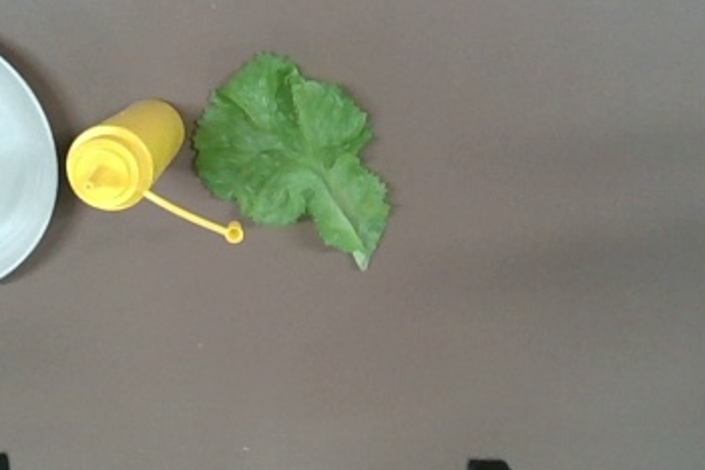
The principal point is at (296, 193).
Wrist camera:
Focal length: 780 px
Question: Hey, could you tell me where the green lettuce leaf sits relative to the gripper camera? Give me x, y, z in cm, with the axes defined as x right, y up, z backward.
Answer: [-1.1, 4.1, -54.5]

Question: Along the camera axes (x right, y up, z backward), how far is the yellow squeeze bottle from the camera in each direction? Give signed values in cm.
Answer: [-9.5, 1.7, -41.0]

